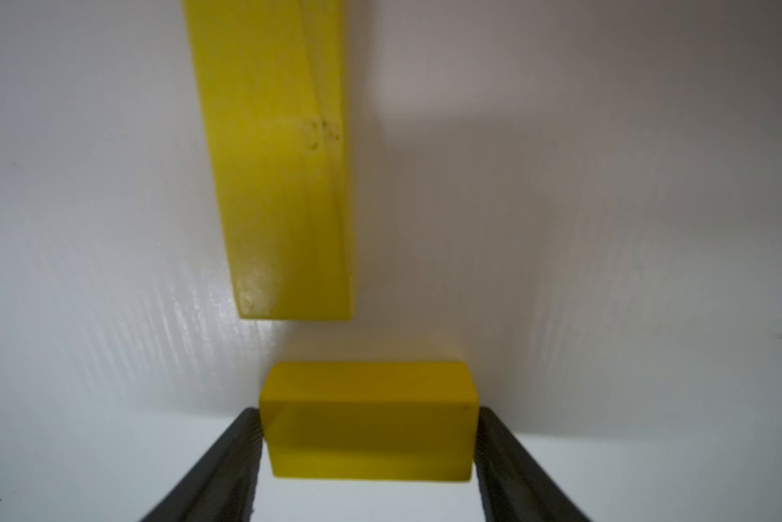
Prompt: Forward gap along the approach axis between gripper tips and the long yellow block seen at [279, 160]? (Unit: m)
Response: 0.006

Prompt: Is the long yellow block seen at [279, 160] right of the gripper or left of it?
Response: left

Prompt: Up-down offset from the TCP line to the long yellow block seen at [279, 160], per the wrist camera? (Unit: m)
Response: up: 0.077

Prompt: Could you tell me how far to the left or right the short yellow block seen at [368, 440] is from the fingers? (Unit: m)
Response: right: 0.002

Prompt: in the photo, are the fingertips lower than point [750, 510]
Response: no

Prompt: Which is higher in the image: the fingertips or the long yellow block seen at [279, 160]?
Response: the long yellow block seen at [279, 160]

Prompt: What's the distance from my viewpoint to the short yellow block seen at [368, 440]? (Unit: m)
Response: 0.083

